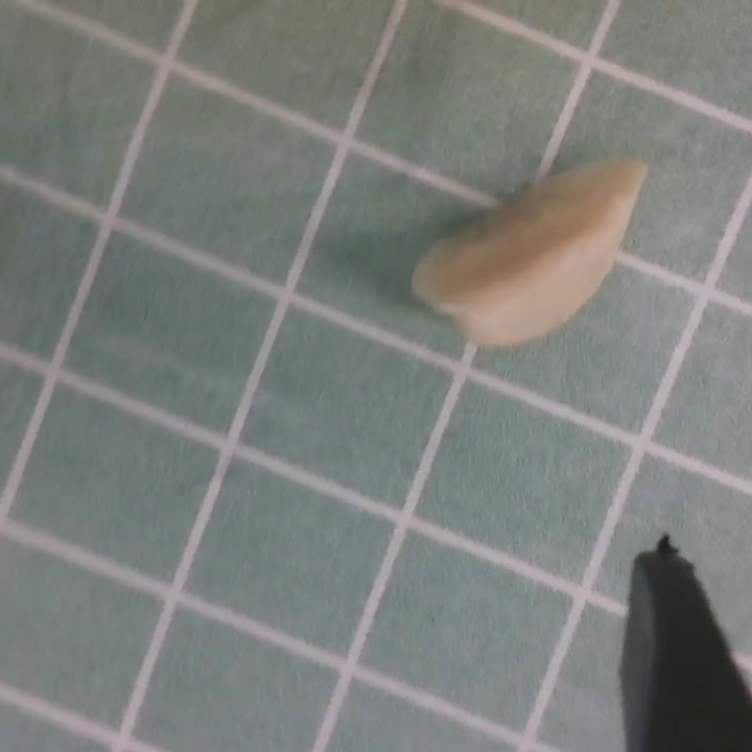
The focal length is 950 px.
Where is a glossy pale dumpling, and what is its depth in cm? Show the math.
Position in the image: (510, 275)
Endpoints: (449, 314), (635, 202)
Apparent size = sqrt((635 - 449)**2 + (314 - 202)**2) = 217 px
Real size ~ 5.1 cm
Distance = focal length * real size / apparent size = 950 * 5.1 / 217 = 22.3 cm
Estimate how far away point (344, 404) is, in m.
0.239
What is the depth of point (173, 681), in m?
0.245
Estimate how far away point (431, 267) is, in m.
0.216
